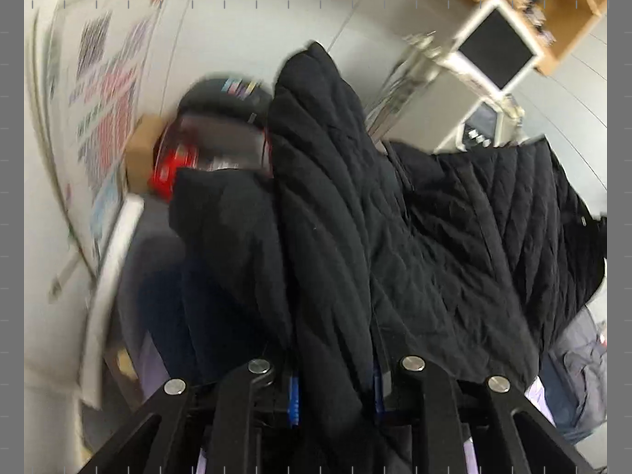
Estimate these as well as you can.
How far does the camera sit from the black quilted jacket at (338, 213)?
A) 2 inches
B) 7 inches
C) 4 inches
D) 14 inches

C

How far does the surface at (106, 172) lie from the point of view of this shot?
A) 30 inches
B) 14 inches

A

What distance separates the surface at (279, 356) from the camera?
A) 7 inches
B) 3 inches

B

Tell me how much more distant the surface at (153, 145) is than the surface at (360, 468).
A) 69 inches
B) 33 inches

B

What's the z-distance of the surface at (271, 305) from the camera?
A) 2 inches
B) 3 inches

B

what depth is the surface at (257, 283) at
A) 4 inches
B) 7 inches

A

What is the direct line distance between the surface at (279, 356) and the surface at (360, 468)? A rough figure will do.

2 inches

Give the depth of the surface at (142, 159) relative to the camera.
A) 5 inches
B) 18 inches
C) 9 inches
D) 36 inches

D

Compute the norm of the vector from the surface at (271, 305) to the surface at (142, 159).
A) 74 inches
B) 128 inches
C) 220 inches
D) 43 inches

D

